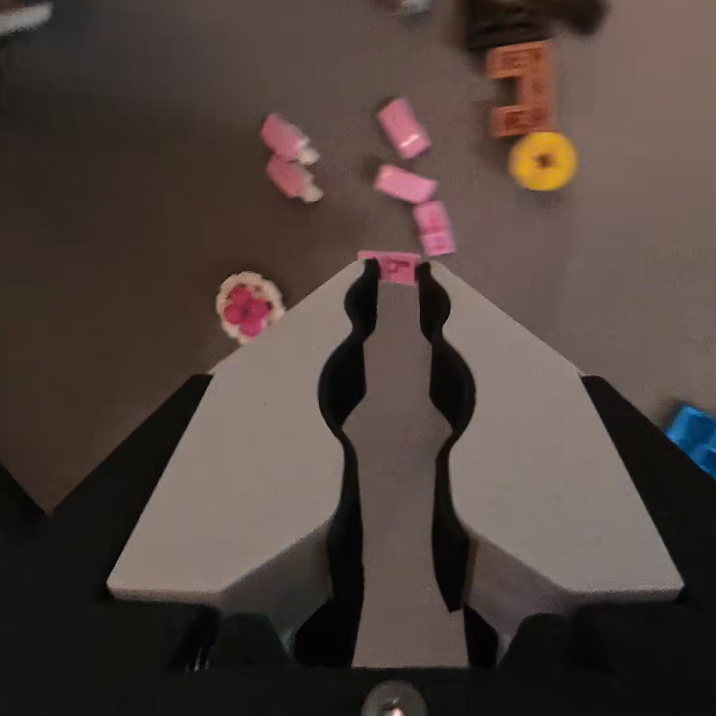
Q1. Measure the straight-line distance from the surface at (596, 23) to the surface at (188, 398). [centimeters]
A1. Roughly 13.9 centimeters.

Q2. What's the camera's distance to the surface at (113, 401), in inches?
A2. About 10.8 inches.

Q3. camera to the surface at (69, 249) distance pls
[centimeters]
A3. It's about 25.5 centimeters away.

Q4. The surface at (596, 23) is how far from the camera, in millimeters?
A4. Depth: 142 millimeters.

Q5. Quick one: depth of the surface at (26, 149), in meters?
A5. Its depth is about 0.246 meters.

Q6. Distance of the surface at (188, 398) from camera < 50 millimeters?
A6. Nope

